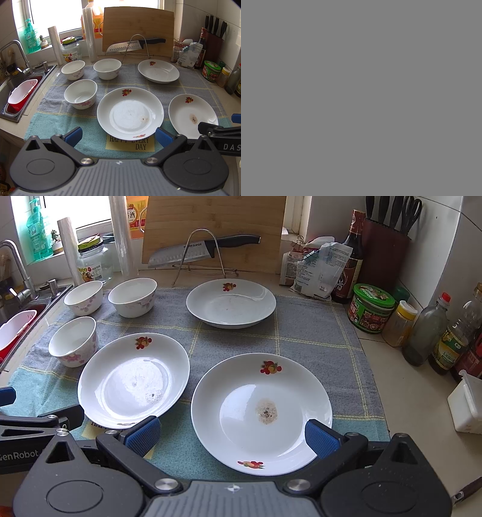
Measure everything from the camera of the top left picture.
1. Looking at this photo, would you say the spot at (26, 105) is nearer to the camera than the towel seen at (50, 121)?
No
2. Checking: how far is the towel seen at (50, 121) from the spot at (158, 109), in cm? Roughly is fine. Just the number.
35
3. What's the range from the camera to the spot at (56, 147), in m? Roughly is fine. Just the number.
0.08
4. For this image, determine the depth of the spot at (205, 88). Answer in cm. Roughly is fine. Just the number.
40
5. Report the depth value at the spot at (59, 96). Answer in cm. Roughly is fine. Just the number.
39
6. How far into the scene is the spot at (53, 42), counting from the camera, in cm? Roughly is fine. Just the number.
49
